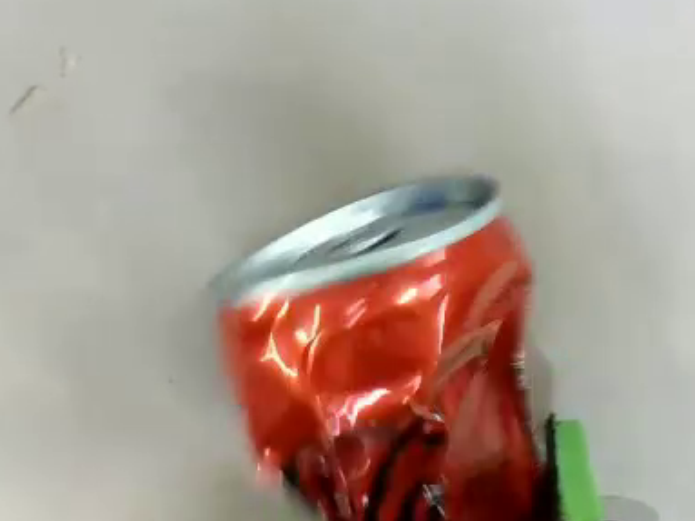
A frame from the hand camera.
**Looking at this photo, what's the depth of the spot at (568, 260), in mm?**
137 mm

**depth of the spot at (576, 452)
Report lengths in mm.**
124 mm

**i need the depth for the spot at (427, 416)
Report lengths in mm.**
112 mm

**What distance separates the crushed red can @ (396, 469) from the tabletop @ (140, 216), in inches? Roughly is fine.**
3 in

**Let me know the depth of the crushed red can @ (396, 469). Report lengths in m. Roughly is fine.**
0.11 m

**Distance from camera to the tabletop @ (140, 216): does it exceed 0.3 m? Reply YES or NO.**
NO

